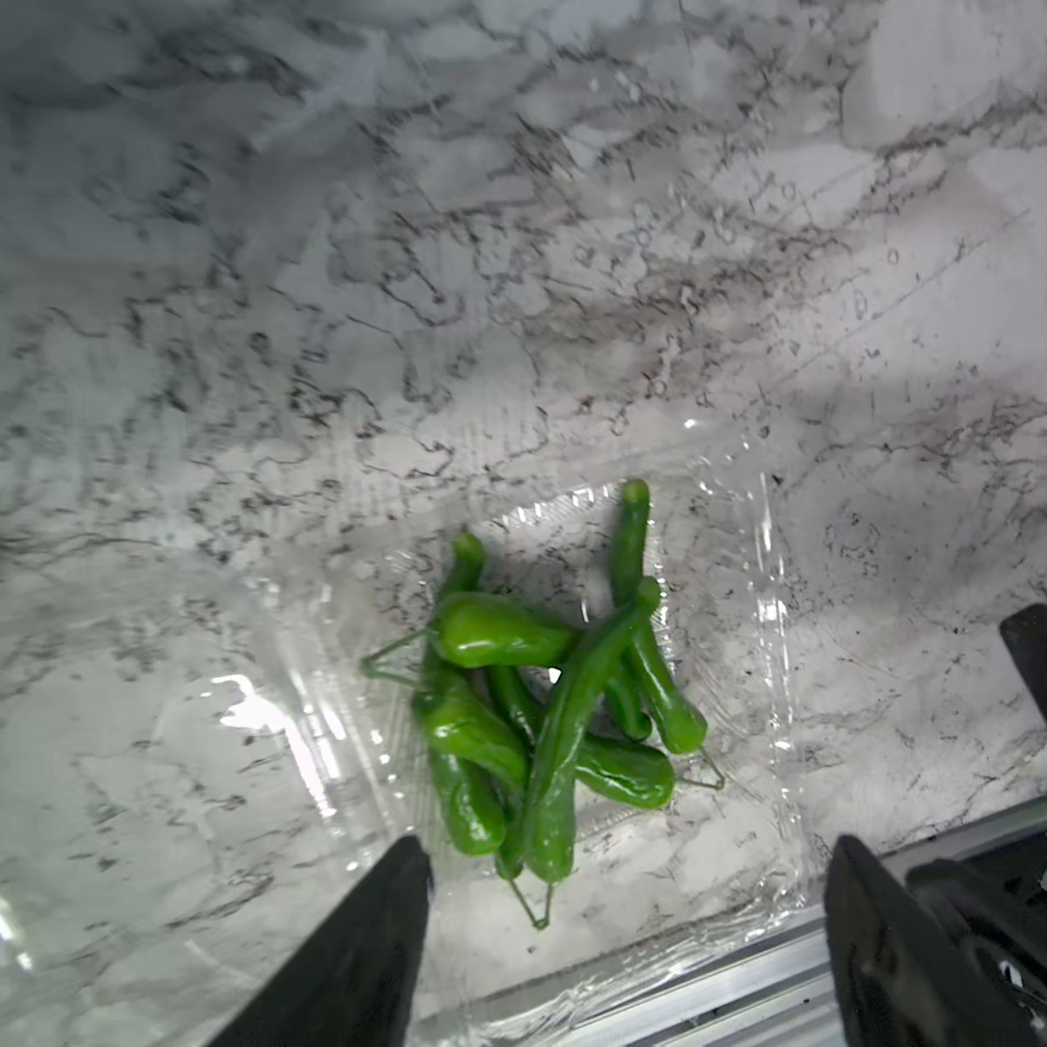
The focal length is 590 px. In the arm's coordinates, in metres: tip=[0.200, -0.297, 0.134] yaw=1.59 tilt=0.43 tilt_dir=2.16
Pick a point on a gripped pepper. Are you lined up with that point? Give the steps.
Gripped pepper: pixel (576, 695)
Where the gripper would land: (505, 641)
Error right in the picture ≈ 0.022 m
Error up in the picture ≈ -0.019 m
Picture right, in the arm's axes = (cos(yaw), sin(yaw)) = (cos(1.59), sin(1.59)) = (-0.019, 1.000)
Picture up, in the arm's axes = (-sin(yaw), cos(yaw)) = (-1.000, -0.019)
Move = error right × picture right + error up × picture up = 0.022 × (-0.019, 1.000) + (-0.019) × (-1.000, -0.019) = (0.019, 0.022) m
Target = tip + move = (0.200, -0.297) + (0.019, 0.022) = (0.219, -0.275) m
Length of the move = √(0.019² + 0.022²) = 0.029 m
Lined up (within 0.02 m)? 0.029 ≥ 0.02, so no
